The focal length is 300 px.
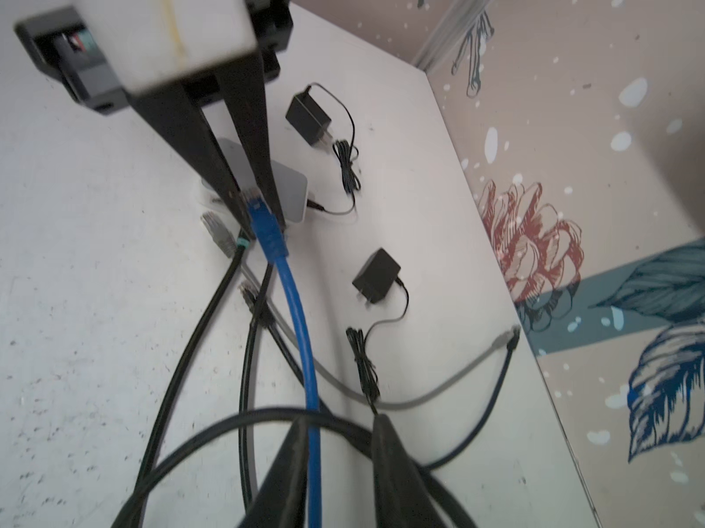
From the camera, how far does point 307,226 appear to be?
0.336 m

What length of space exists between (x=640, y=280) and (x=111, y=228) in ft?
2.007

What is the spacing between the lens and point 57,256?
206 mm

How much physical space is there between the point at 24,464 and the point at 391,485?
228 mm

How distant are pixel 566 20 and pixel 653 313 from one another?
44.6cm

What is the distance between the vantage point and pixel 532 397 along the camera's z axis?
42.8 centimetres

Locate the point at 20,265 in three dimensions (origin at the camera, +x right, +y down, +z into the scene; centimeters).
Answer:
(-22.7, 0.1, 19.4)

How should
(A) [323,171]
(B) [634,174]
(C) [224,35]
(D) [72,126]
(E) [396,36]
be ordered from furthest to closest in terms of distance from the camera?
(E) [396,36]
(B) [634,174]
(A) [323,171]
(D) [72,126]
(C) [224,35]

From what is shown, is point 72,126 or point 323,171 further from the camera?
point 323,171

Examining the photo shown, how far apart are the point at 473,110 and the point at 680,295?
1.450ft

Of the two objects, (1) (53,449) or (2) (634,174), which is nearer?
(1) (53,449)

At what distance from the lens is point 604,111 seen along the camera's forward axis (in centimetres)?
45.1

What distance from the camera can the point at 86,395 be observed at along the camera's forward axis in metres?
0.188

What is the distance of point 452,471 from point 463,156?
0.543m

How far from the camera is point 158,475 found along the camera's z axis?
0.182m

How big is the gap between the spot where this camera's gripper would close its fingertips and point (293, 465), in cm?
2.5

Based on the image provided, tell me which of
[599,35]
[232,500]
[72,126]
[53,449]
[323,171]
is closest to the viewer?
[53,449]

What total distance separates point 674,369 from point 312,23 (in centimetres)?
71.2

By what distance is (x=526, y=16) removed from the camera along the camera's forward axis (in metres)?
0.544

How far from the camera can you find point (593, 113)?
0.462m

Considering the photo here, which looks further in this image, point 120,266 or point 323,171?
point 323,171

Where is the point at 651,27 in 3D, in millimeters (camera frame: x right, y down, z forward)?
(405, -301, 412)

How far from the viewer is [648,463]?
0.400 metres

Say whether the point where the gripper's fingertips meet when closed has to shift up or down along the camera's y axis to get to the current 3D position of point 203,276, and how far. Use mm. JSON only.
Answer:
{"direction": "up", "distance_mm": 39}

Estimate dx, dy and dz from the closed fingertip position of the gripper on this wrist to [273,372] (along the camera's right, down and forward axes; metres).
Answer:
(-0.064, 0.039, 0.162)

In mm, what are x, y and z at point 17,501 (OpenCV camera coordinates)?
(-185, 123, 158)

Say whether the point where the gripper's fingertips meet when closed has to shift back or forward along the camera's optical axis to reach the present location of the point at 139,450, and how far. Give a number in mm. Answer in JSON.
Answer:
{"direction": "forward", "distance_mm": 97}
